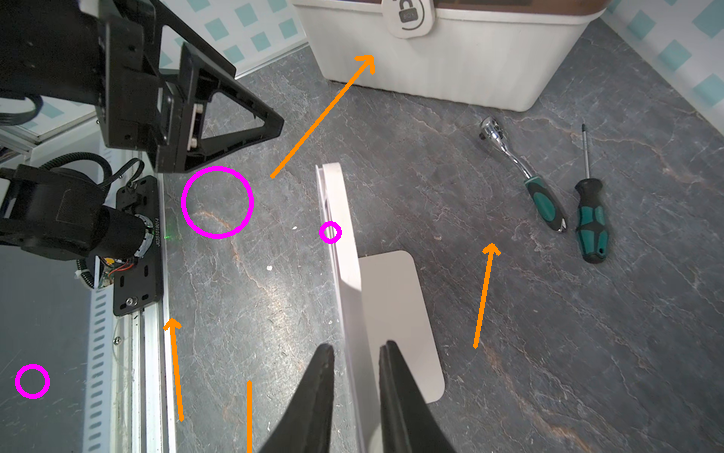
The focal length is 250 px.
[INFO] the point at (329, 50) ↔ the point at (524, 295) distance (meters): 0.385
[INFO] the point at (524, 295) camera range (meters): 0.280
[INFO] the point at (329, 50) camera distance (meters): 0.360
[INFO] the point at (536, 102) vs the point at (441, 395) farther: point at (536, 102)
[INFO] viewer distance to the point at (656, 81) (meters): 0.322
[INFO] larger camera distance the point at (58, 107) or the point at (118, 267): point at (58, 107)
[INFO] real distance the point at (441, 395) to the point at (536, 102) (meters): 0.365
